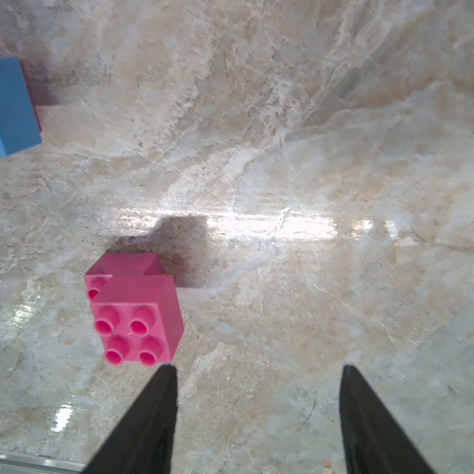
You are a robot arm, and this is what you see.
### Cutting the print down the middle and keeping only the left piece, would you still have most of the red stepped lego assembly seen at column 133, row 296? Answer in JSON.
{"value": "yes"}

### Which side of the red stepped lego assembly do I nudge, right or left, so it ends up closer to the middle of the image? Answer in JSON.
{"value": "left"}

